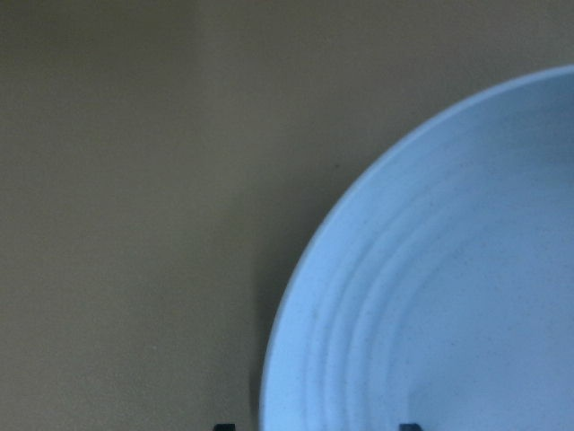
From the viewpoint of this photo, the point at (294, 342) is 5.5 inches away.
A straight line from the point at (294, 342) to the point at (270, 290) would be 1.0 inches long.
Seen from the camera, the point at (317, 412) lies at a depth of 5.9 inches.
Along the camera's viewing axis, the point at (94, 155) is 6.3 inches out.
